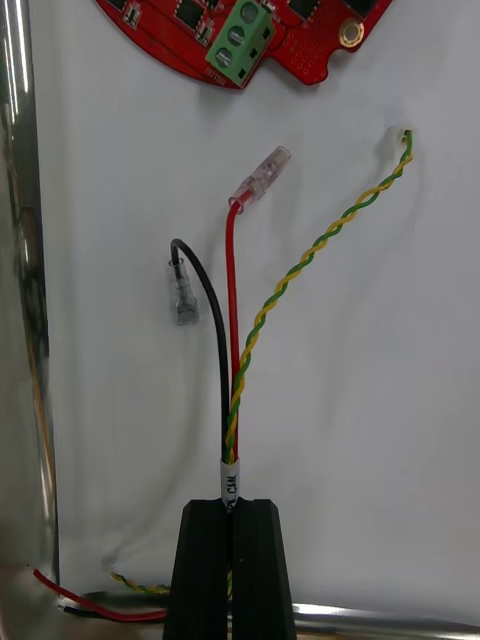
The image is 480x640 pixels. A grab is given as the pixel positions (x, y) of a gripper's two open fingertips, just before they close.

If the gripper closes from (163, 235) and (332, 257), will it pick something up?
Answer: No

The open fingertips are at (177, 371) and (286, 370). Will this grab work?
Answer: Yes

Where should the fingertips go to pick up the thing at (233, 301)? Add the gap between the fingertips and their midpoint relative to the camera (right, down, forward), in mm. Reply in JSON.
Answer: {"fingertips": [[184, 365], [279, 366]], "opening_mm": 30, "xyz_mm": [0, 15, 125]}

